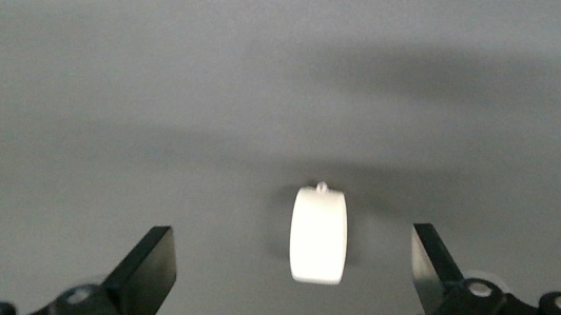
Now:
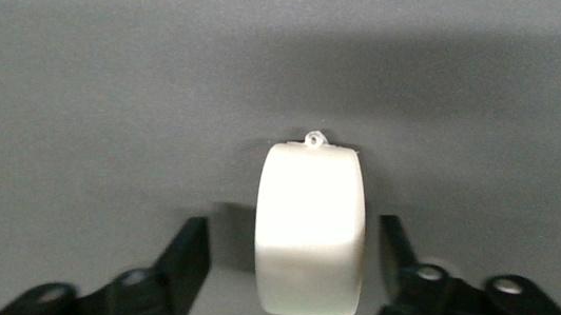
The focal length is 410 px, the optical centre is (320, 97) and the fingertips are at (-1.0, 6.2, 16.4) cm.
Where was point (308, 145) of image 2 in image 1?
[318, 192]
